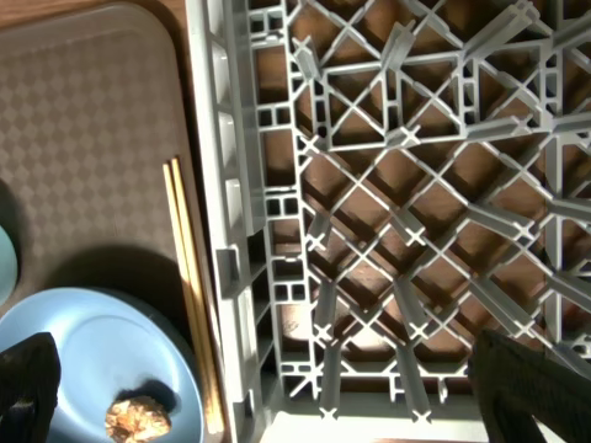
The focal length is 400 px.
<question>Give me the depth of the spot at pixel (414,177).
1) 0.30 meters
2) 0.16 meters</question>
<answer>1)</answer>
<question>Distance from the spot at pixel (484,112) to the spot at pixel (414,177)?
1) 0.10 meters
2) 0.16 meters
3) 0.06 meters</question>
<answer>3)</answer>
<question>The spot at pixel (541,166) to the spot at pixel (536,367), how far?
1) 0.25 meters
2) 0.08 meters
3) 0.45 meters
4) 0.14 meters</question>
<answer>1)</answer>
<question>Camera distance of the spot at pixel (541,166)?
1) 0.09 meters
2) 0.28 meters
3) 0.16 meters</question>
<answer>2)</answer>
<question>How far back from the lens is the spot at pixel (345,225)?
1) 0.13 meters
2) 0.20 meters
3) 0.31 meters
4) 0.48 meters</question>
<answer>3)</answer>
